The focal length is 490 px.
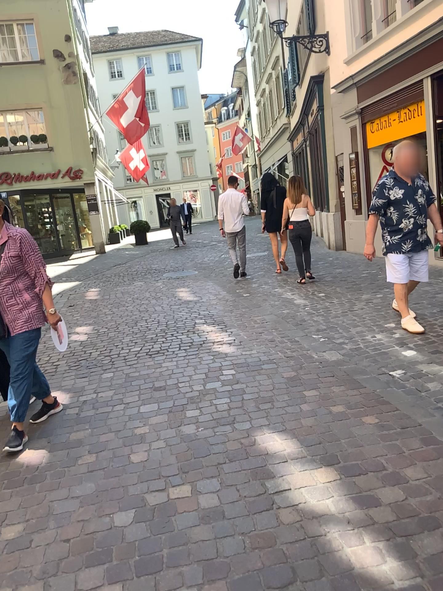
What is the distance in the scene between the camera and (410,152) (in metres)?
4.29

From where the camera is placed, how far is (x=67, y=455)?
9.09ft

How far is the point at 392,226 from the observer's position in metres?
4.33

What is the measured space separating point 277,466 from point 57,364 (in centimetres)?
284

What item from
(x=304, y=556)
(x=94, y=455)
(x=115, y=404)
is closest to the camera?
(x=304, y=556)

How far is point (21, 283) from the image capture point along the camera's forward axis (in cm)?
297

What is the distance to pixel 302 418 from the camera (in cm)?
293

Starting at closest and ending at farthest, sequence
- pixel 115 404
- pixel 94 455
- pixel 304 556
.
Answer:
1. pixel 304 556
2. pixel 94 455
3. pixel 115 404

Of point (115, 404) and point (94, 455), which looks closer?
point (94, 455)

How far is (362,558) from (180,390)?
1.97 metres

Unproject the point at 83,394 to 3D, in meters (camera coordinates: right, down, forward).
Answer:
(-1.04, 0.75, 3.68)

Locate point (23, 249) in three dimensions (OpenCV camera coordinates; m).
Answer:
(-1.21, -0.27, 2.99)

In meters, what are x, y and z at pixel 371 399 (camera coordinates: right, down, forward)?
(0.94, 0.67, 3.11)

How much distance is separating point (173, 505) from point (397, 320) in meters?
3.38

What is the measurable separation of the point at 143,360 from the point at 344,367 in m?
1.73

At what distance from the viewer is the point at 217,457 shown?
8.40 ft

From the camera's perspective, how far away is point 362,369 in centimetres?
367

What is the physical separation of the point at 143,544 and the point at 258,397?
149cm

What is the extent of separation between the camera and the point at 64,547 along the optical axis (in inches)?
78.5

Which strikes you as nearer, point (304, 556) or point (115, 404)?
point (304, 556)

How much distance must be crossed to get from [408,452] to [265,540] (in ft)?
3.08

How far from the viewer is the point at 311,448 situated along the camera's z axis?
256 centimetres
